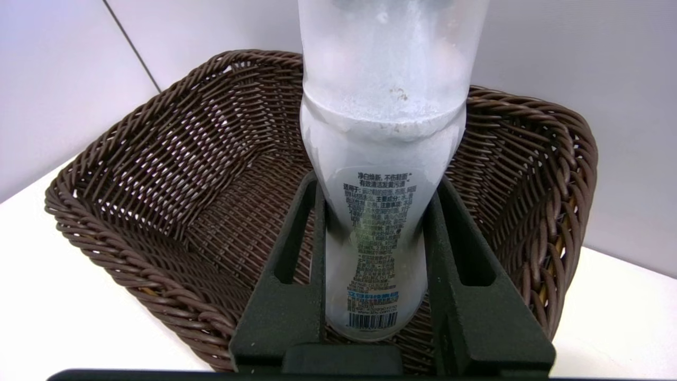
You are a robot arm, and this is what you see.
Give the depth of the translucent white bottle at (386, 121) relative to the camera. It's 74 millimeters away.
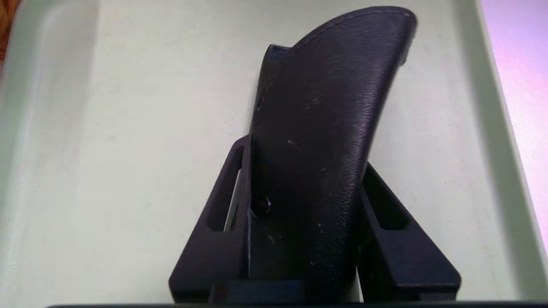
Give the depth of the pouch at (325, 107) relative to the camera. It's 89 millimeters away.
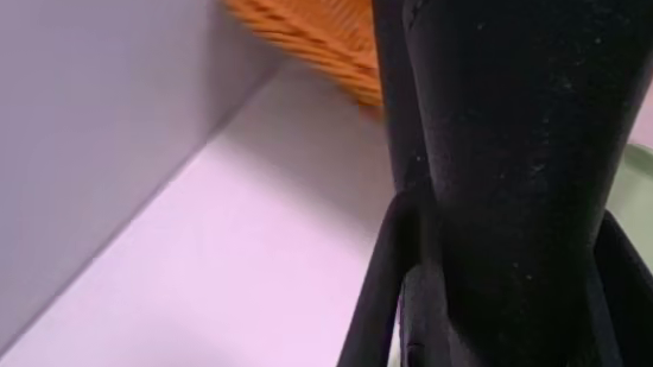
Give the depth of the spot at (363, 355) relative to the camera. It's 89 millimeters away.
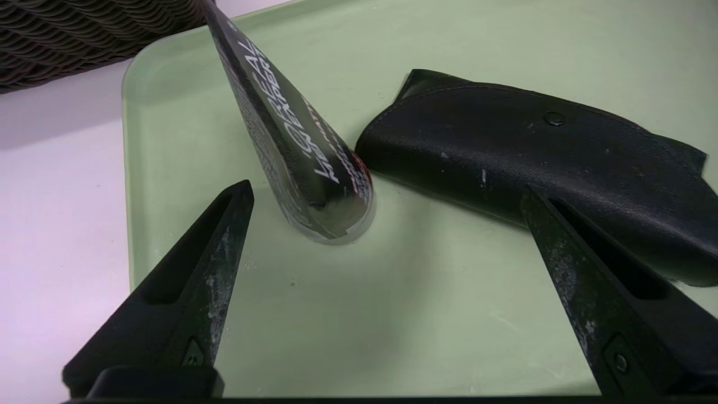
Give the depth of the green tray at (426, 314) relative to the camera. It's 191 millimeters away.
